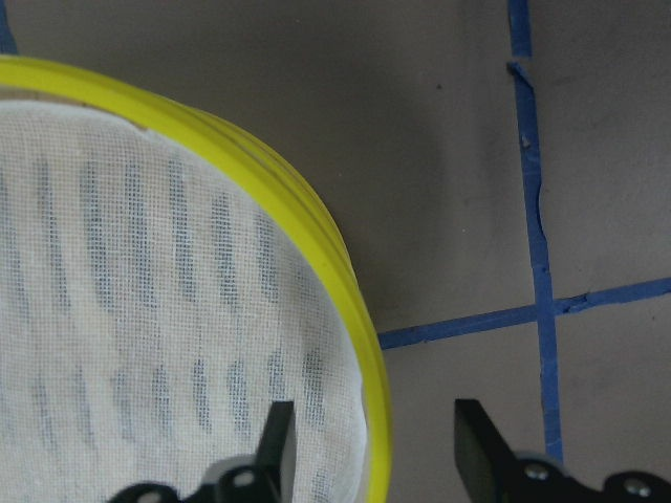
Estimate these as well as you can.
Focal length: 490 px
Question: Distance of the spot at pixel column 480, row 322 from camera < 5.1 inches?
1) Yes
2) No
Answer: 2) No

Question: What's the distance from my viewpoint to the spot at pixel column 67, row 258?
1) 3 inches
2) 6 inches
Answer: 2) 6 inches

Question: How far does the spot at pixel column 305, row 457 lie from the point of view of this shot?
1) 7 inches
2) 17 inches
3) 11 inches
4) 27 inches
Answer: 1) 7 inches

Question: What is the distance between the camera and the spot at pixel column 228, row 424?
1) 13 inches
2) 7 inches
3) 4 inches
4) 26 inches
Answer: 2) 7 inches

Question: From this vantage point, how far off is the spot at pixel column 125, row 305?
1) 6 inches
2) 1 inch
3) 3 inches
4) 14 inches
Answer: 1) 6 inches

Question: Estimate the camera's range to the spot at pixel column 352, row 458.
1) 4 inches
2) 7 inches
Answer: 2) 7 inches

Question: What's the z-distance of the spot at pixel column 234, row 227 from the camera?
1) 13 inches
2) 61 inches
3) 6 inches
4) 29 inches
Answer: 3) 6 inches

